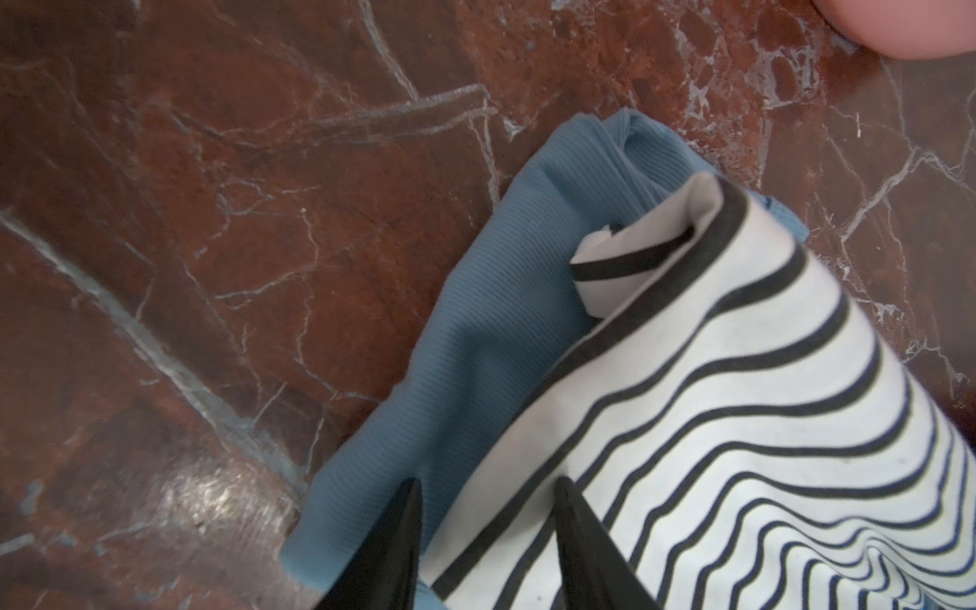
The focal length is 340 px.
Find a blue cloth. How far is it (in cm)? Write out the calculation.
Position in the image: (502, 317)
Endpoints: (303, 583), (655, 121)
Span in pixels = √((655 - 303)² + (583 - 121)²) = 581 px
Physical span ≈ 18.1 cm
Distance from the camera = focal length × physical span / span in pixels = 340 × 18.1 / 581 = 10.6 cm
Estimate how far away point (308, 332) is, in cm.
10.8
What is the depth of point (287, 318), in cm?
10.6
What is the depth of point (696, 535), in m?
0.12
